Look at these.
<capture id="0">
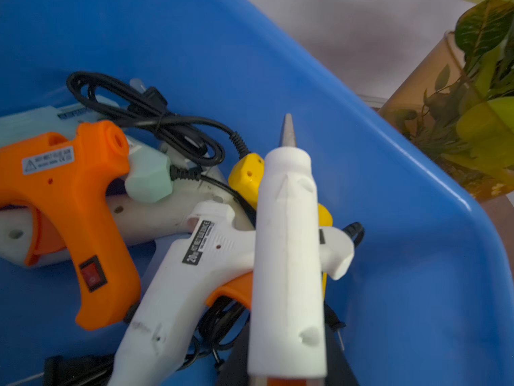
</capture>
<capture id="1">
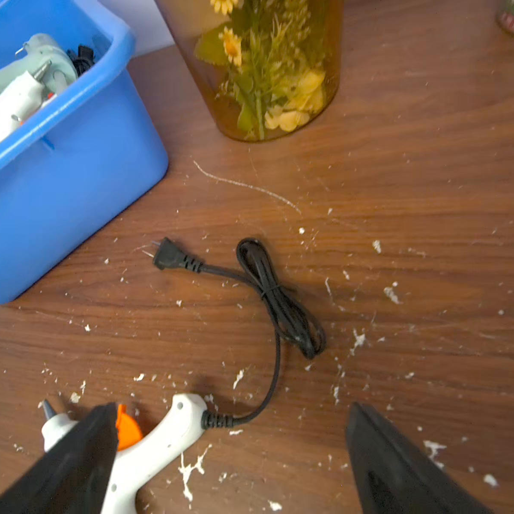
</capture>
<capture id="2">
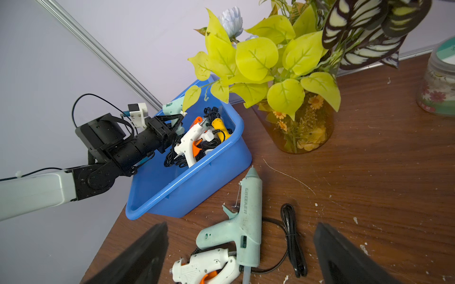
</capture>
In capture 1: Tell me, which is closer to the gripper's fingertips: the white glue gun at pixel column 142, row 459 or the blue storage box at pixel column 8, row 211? the white glue gun
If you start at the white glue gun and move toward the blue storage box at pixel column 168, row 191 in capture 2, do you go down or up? up
